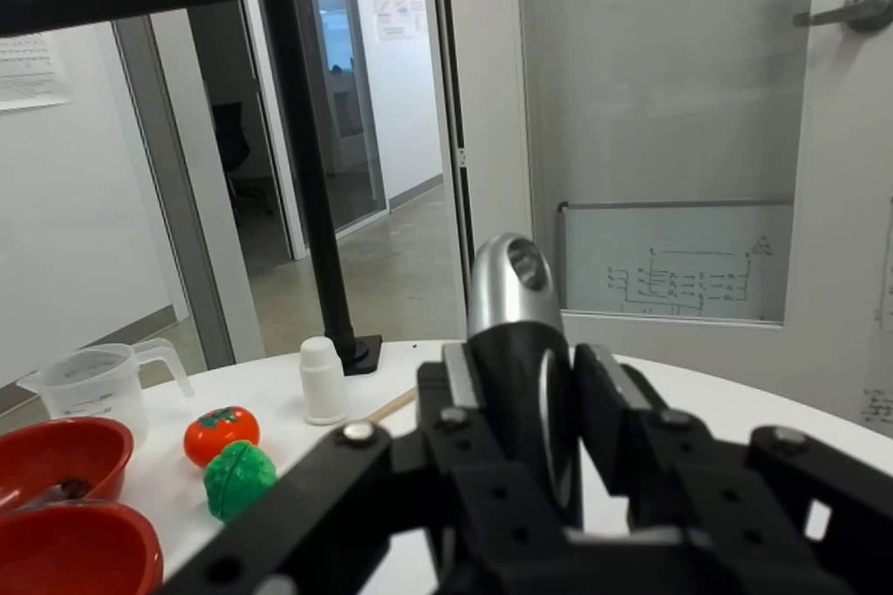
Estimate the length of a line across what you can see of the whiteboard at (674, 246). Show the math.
Actual span ≈ 31.4 cm
Edge pixels: (672, 316), (676, 204)
Span in pixels = √((676 − 672)² + (316 − 204)²) = 112 px
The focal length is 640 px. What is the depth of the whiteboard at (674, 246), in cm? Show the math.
Distance from the camera = focal length × actual span / span in pixels = 640 × 31.4 / 112 = 179.4 cm
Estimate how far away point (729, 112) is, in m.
1.497
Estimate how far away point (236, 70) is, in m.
3.854
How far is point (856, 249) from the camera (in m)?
1.454
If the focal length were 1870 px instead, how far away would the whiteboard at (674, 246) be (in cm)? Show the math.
Distance from the camera = focal length × actual span / span in pixels = 1870 × 31.4 / 112 = 524.3 cm
